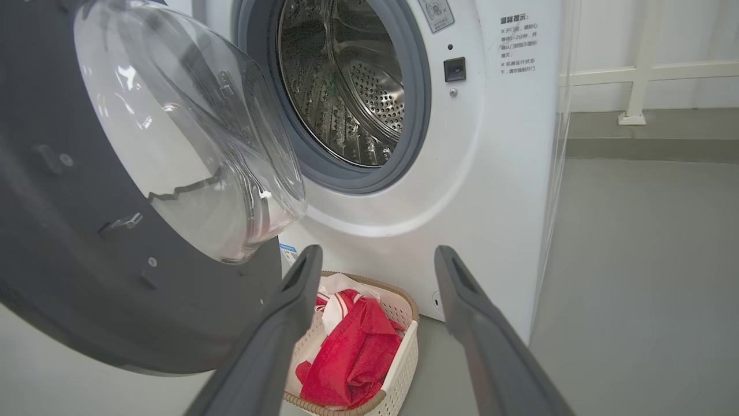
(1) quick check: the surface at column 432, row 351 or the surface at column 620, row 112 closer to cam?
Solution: The surface at column 432, row 351.
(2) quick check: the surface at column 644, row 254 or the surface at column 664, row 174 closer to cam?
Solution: The surface at column 644, row 254.
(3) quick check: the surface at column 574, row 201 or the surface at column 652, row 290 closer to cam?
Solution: The surface at column 652, row 290.
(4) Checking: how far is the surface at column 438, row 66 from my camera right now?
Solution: 0.292 meters.
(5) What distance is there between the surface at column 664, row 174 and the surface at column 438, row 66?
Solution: 0.865 meters.
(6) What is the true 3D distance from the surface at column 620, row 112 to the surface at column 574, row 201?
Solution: 0.394 meters.
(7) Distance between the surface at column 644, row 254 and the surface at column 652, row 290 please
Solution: 0.099 meters.
